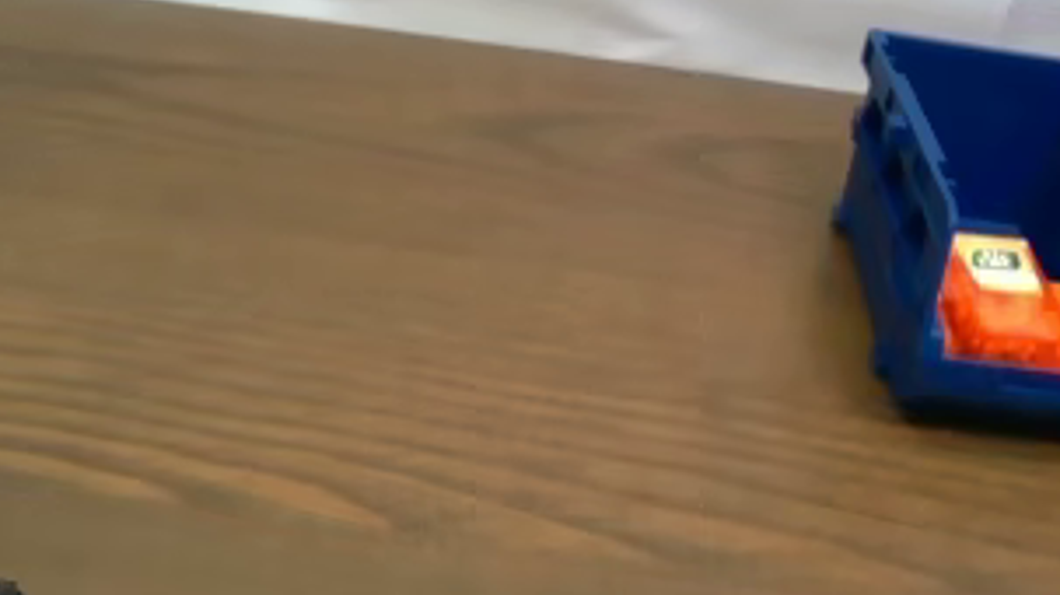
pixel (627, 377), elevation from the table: 0 in.
